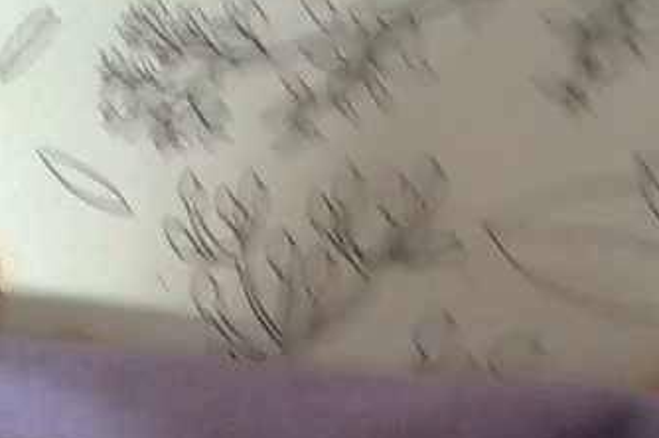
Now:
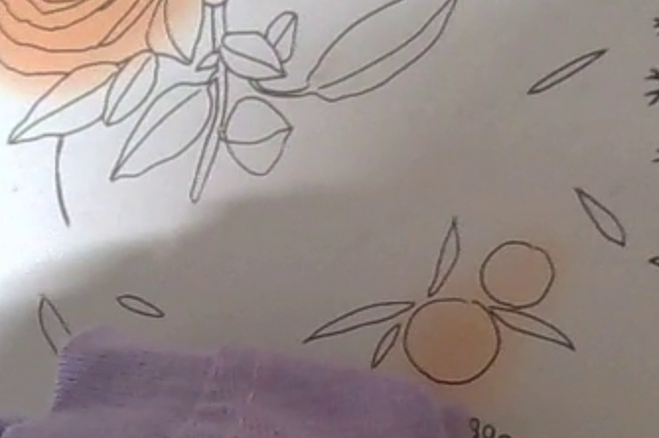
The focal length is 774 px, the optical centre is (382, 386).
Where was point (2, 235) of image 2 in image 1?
out of view
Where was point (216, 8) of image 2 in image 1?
out of view
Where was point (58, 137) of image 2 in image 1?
out of view
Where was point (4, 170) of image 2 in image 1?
out of view
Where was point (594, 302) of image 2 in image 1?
out of view
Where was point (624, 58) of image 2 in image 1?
out of view
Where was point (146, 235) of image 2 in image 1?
out of view
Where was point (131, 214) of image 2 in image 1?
out of view
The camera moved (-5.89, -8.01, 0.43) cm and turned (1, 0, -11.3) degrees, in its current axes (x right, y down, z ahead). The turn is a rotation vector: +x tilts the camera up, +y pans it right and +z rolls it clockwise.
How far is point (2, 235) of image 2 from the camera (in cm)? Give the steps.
Same point in image 1: out of view, so can't triangulate
Depth by eye: about 10.9 cm
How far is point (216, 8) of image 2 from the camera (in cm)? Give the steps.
Same point in image 1: out of view, so can't triangulate
Depth by eye: about 9.7 cm
